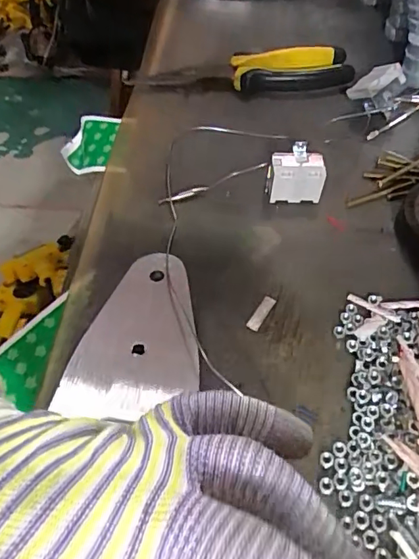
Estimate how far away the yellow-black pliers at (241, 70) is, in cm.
44.3
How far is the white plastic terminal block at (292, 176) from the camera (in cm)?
34.9
